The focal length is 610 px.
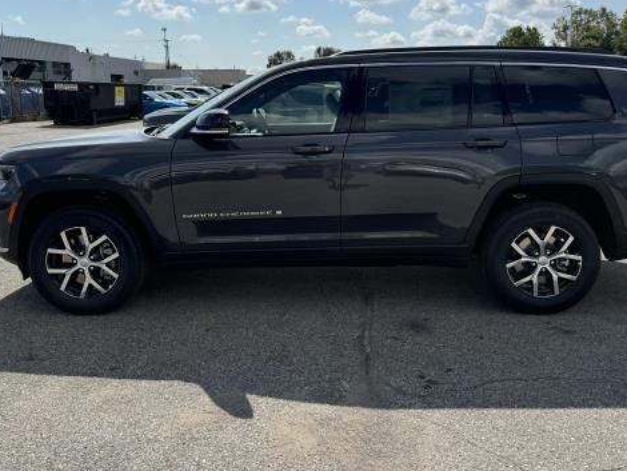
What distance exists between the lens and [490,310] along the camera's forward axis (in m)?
4.46

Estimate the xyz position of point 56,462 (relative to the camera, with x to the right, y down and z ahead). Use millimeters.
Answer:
(-1149, 1012, 2803)

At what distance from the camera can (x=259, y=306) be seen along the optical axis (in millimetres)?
4602

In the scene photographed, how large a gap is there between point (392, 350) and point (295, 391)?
77 cm

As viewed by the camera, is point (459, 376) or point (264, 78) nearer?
point (459, 376)

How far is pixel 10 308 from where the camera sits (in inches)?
183

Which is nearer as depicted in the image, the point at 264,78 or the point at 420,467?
the point at 420,467

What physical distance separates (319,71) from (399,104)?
614 mm

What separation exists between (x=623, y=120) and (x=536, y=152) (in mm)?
673

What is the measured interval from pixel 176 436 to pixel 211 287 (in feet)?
7.05

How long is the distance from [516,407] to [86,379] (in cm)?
239

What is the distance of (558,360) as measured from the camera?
366 cm

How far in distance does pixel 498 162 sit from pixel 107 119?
89.8 ft

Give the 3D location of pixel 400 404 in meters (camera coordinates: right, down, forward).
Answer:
(0.46, 0.88, 3.21)

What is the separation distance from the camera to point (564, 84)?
4.23 m

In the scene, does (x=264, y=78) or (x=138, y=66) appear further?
(x=138, y=66)

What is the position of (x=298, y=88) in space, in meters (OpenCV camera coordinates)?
(-0.11, -1.04, 4.26)

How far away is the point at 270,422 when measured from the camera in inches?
121

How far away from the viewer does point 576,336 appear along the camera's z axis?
3.99 meters

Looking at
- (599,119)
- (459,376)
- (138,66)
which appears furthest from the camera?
(138,66)

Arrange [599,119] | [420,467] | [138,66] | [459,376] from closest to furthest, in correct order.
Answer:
[420,467], [459,376], [599,119], [138,66]

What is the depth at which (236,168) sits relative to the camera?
415 centimetres

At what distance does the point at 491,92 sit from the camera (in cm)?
422
